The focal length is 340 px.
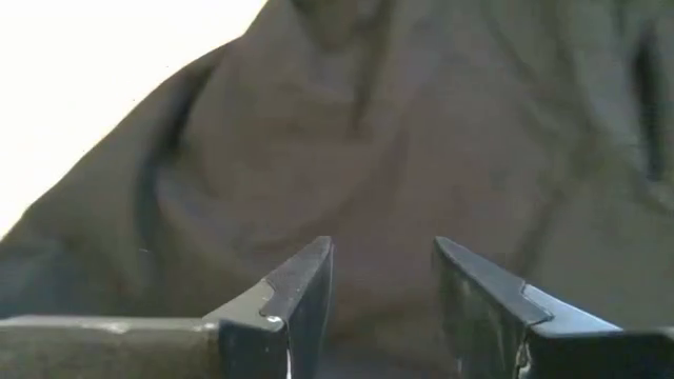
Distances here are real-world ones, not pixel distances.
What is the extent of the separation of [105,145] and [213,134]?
0.07 metres

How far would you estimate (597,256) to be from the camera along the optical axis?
181mm

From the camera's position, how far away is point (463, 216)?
0.622 feet

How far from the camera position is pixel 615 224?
18.4cm

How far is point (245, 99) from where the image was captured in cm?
20.5

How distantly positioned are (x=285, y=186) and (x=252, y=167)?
0.02 meters

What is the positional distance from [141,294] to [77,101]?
0.434 feet

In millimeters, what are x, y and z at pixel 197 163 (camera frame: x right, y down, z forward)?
(-86, -18, 204)

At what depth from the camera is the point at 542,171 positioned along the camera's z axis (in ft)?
0.64

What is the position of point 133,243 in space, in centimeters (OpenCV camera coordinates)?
(-11.6, 2.8, 19.0)

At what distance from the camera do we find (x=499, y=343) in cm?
6.4

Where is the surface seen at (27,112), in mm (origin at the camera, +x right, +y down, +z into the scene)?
(-198, -51, 214)

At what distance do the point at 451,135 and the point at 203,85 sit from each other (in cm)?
15.6

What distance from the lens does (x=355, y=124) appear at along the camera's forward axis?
205mm

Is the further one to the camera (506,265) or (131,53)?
(131,53)

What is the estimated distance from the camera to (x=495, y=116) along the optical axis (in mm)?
204

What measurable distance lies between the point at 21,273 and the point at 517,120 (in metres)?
0.29

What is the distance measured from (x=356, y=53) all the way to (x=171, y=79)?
0.12 meters

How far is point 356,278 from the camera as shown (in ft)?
0.59
